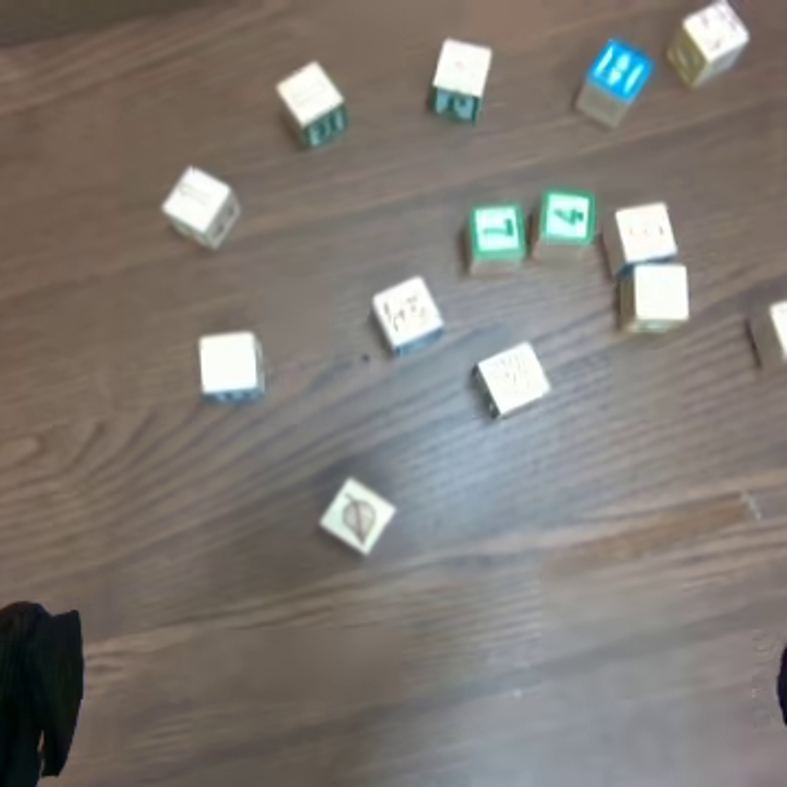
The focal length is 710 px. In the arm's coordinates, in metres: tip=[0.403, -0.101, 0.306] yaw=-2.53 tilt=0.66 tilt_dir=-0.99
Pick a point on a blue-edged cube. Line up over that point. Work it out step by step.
Blue-edged cube: at (617, 73)
Going straight down, the gripper lands at: (388, 565)
Gap right in the image ≈ 0.132 m
Gap up in the image ≈ 0.287 m
Image right, in the arm's axes = (cos(yaw), sin(yaw)) = (cos(-2.53), sin(-2.53)) = (-0.819, -0.574)
Image up, in the arm's axes = (-sin(yaw), cos(yaw)) = (0.574, -0.819)
Move = gap right × image right + gap up × image up = 0.132 × (-0.819, -0.574) + 0.287 × (0.574, -0.819) = (0.057, -0.311) m
Goal = tip + move = (0.403, -0.101) + (0.057, -0.311) = (0.460, -0.412) m
Distance to move = √(0.057² + (-0.311)²) = 0.316 m
Already lined up (within 0.02 m)? 0.316 ≥ 0.02, so no
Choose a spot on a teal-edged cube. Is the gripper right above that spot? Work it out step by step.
Teal-edged cube: at (497, 243)
Going straight down, the gripper lands at: (388, 565)
Gap right in the image ≈ 0.058 m
Gap up in the image ≈ 0.179 m
Image right, in the arm's axes = (cos(yaw), sin(yaw)) = (cos(-2.53), sin(-2.53)) = (-0.819, -0.574)
Image up, in the arm's axes = (-sin(yaw), cos(yaw)) = (0.574, -0.819)
Move = gap right × image right + gap up × image up = 0.058 × (-0.819, -0.574) + 0.179 × (0.574, -0.819) = (0.055, -0.180) m
Goal = tip + move = (0.403, -0.101) + (0.055, -0.180) = (0.458, -0.281) m
Distance to move = √(0.055² + (-0.180)²) = 0.188 m
Lined up (within 0.02 m)? 0.188 ≥ 0.02, so no
